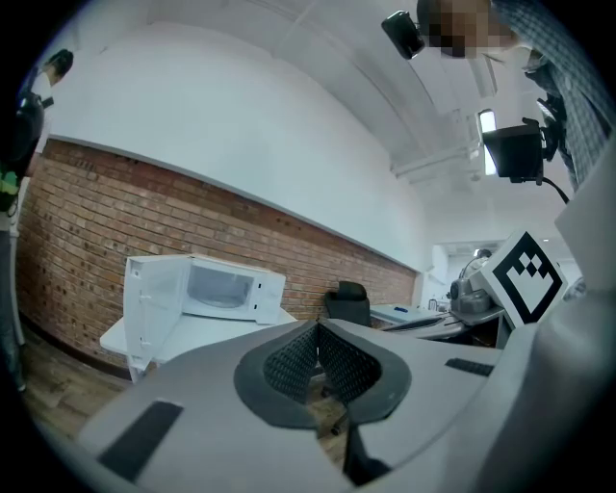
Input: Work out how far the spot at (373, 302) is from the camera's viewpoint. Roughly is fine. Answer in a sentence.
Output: Its depth is about 6 feet.
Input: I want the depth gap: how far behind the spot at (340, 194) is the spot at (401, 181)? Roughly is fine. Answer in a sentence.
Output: The spot at (401, 181) sits 3 feet further back.
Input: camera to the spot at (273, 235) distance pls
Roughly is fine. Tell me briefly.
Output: 3 feet or so.
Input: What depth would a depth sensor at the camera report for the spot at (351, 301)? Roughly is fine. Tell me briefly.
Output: Approximately 4 feet.
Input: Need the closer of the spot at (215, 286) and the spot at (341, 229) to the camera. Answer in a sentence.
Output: It's the spot at (215, 286).
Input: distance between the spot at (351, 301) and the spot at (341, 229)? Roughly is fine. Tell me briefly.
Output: About 2 feet apart.
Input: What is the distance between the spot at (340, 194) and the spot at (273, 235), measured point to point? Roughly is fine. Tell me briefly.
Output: Approximately 2 feet.
